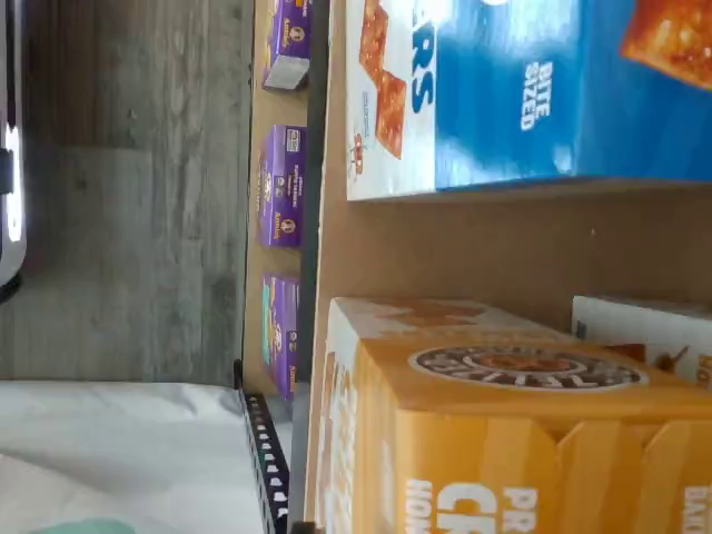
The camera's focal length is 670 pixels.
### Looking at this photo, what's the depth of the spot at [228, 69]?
39.8 in

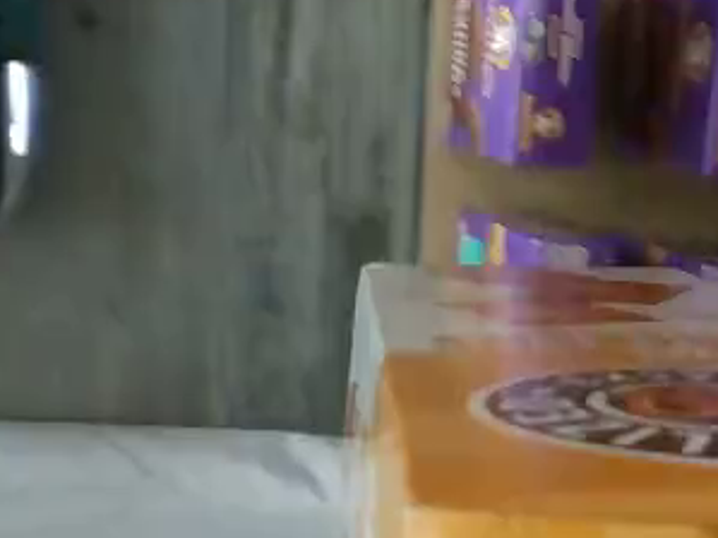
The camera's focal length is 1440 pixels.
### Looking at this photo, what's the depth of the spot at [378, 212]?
42.2 in

